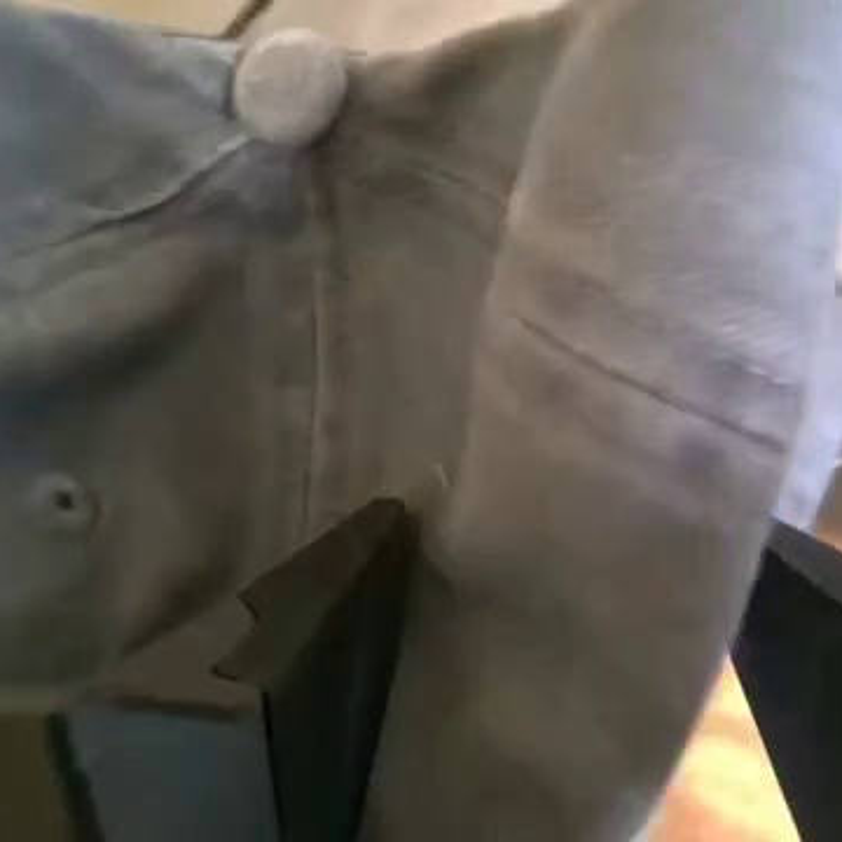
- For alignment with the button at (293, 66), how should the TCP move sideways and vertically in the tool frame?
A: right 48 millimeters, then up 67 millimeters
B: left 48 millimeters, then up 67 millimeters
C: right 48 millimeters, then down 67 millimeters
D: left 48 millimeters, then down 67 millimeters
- B
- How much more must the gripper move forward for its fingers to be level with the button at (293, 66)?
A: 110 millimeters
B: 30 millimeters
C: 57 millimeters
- C
